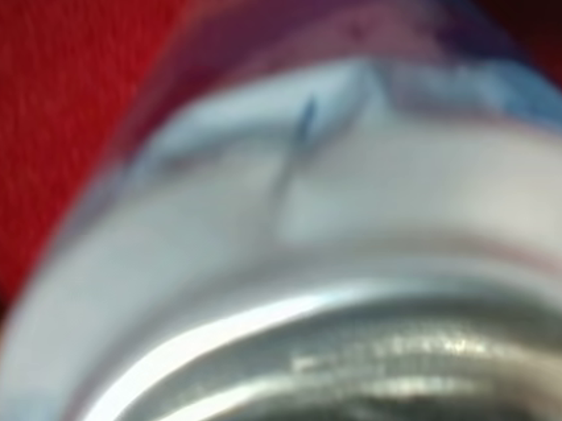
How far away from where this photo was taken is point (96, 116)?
23.0 cm

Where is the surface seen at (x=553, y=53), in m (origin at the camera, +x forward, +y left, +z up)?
(0.219, -0.075, 0.043)

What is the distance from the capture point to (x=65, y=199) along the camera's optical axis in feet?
0.79

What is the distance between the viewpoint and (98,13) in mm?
218

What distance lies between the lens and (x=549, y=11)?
0.702ft

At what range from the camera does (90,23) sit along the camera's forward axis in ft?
0.72

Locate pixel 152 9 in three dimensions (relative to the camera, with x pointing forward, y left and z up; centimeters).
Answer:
(21.7, 3.4, 5.4)

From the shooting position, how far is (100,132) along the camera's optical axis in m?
0.23

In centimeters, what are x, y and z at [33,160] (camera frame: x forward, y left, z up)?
(23.6, 7.1, 1.5)

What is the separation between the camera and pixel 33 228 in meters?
0.25

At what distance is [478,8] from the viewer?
8.43 inches

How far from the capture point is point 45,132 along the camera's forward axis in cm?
23.3
